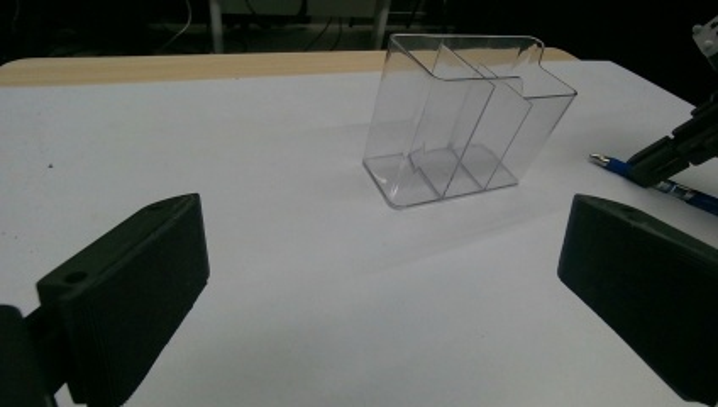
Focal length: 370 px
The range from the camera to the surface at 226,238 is 22.3 cm.
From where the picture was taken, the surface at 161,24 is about 166.8 cm away.
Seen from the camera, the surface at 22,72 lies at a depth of 33.8 cm.
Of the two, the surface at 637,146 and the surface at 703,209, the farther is the surface at 637,146.
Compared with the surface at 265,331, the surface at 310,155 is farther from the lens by 10.6 cm.
